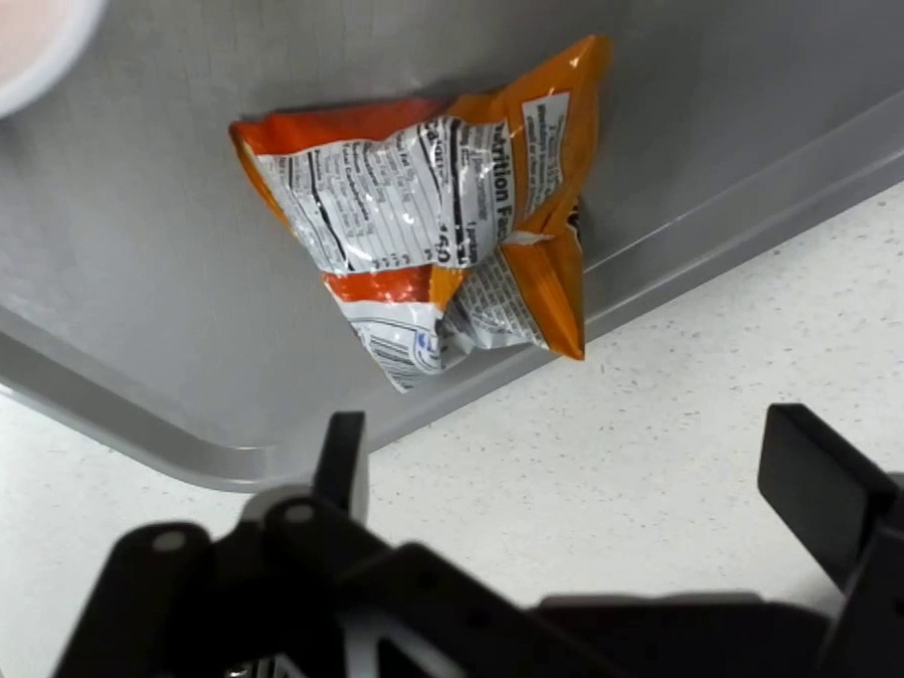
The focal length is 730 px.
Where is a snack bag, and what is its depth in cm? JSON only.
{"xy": [422, 187], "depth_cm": 21.1}
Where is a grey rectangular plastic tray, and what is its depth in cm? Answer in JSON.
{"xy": [73, 252], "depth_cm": 28.4}
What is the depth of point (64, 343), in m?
0.32
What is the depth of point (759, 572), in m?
0.47
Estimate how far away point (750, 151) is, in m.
0.24
